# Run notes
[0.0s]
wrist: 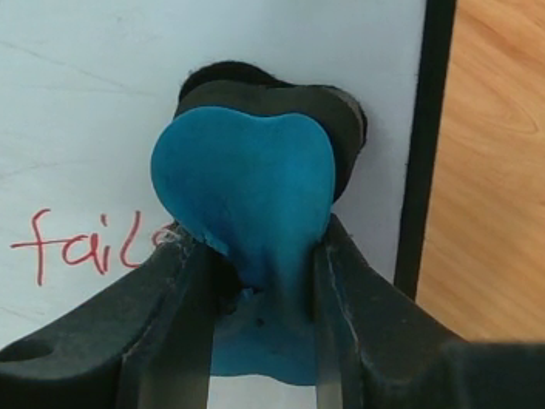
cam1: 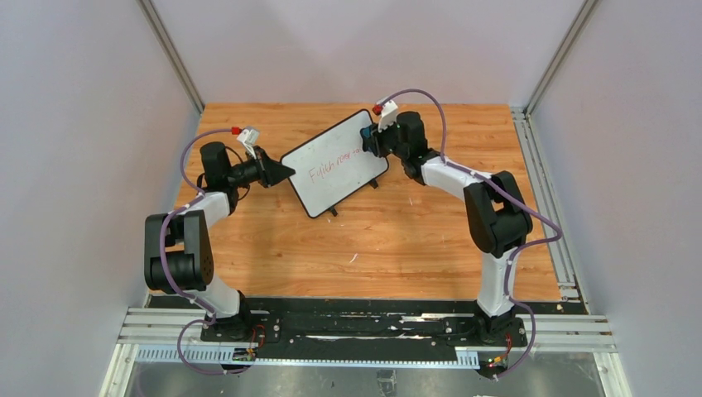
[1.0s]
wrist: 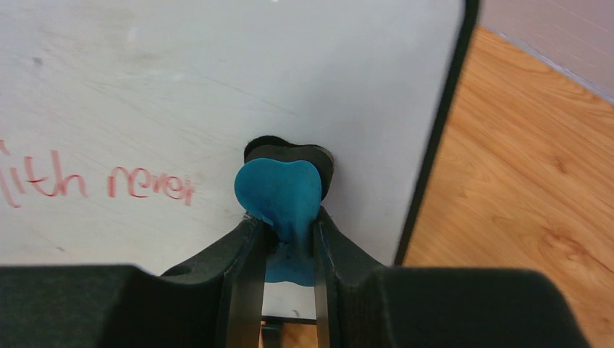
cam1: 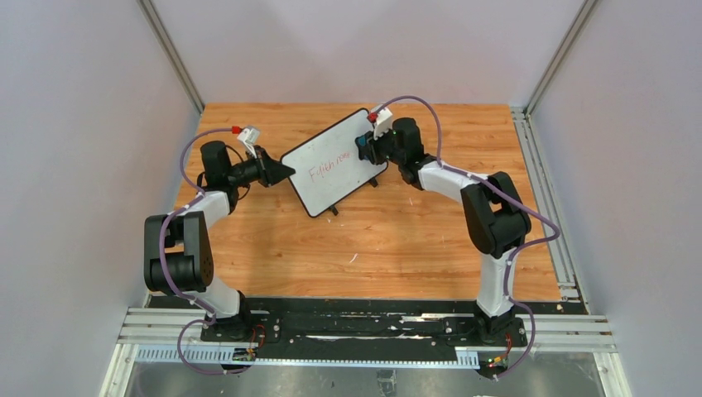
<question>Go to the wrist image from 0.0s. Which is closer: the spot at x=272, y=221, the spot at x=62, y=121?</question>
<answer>The spot at x=272, y=221</answer>
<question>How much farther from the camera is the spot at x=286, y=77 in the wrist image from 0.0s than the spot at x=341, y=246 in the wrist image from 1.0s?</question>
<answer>40 mm</answer>
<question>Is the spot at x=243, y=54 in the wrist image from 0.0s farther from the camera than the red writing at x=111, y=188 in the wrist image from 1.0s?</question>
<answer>No</answer>
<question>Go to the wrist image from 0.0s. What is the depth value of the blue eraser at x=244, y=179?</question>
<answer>114 mm</answer>
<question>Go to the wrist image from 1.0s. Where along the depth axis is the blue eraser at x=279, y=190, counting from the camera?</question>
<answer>113 mm</answer>
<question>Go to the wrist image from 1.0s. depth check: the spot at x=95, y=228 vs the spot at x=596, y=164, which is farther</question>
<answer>The spot at x=596, y=164</answer>
